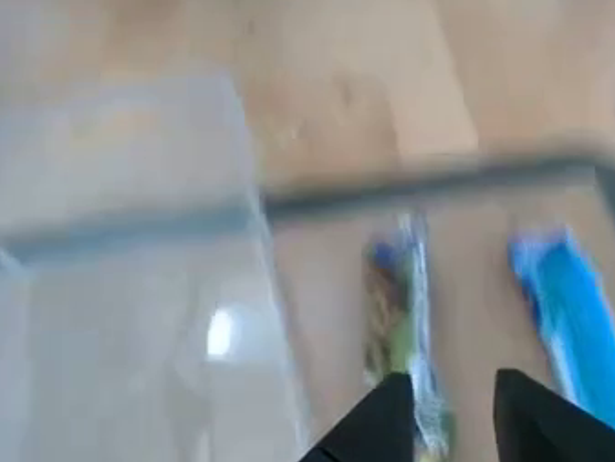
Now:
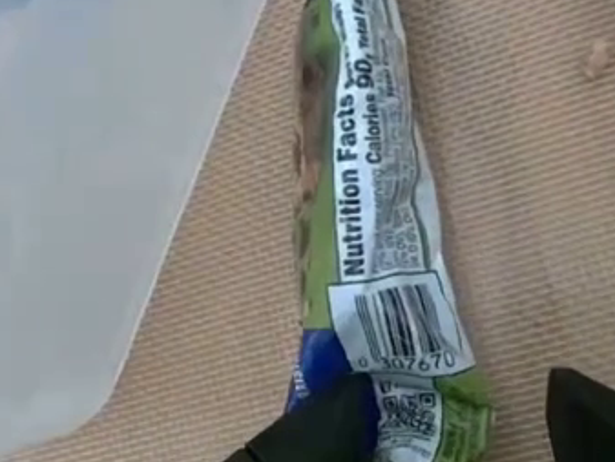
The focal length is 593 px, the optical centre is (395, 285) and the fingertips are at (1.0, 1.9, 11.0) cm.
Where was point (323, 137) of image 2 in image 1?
[408, 302]
